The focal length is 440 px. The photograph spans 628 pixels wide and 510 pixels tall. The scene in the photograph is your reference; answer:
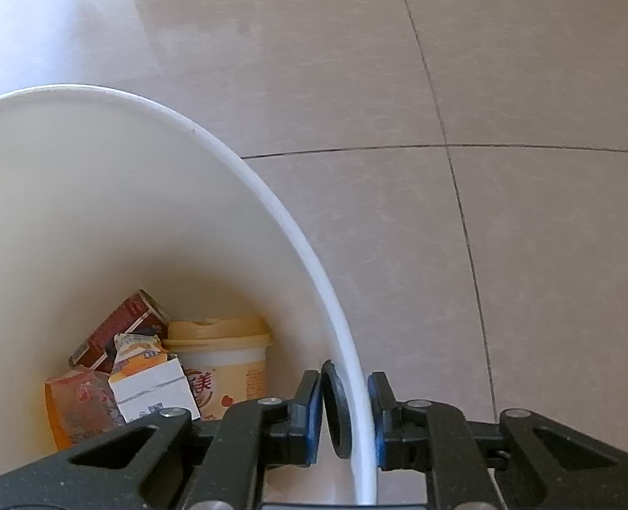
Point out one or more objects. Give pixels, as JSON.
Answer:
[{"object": "white trash bin", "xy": [248, 178]}, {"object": "yellow-lidded tub", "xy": [224, 359]}]

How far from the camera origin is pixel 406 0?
44.5cm

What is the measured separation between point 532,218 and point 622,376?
0.180 metres

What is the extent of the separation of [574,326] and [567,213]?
0.361ft

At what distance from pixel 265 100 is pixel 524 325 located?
1.029ft

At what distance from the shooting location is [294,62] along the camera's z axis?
1.362 ft

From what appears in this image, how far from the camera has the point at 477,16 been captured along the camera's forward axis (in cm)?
44.1

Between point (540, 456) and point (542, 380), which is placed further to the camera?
point (542, 380)

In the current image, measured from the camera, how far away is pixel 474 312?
1.153 feet

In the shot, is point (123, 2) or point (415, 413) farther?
point (123, 2)

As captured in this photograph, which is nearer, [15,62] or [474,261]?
[474,261]

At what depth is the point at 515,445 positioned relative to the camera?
0.074 metres

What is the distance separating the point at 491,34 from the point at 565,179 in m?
0.192

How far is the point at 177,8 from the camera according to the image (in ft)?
1.440

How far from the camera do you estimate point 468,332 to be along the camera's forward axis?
347 millimetres

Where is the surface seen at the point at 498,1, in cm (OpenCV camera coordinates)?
(22.1, -32.3, 45.1)

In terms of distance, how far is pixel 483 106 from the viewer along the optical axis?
40.4cm

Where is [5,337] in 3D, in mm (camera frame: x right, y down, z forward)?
(-174, 42, 200)
